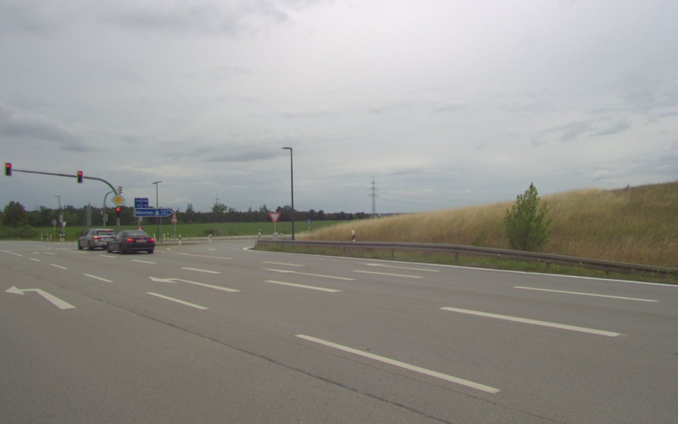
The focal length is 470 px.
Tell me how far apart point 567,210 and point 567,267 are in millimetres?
12877

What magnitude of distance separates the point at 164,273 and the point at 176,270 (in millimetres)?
980

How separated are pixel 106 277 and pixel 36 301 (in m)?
5.05

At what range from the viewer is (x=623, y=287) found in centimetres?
1108

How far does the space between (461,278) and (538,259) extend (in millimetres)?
3794

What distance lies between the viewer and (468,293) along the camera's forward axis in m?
10.2

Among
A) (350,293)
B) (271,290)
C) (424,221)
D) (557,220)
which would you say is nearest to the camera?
(350,293)

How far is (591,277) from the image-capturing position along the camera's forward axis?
13.6 meters

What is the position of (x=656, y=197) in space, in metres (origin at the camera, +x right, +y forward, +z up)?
(22.21, 31.89, 0.94)

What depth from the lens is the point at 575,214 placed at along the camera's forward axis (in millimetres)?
25534

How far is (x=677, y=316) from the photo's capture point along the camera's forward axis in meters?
7.30

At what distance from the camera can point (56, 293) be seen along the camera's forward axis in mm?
11261

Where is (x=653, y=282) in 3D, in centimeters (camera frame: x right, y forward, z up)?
(840, 1216, -183)

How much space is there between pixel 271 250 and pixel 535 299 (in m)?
24.7

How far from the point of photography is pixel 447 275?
14.5 meters

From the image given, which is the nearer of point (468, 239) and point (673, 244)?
point (673, 244)

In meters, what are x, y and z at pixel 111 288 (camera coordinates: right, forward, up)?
(-5.85, 12.27, -1.92)

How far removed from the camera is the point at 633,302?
8755mm

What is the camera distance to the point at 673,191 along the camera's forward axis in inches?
1421

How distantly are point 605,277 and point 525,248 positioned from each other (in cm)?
595

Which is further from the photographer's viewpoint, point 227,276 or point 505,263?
point 505,263

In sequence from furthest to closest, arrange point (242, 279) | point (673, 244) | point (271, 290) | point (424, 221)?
1. point (424, 221)
2. point (673, 244)
3. point (242, 279)
4. point (271, 290)

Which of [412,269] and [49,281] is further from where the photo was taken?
[412,269]
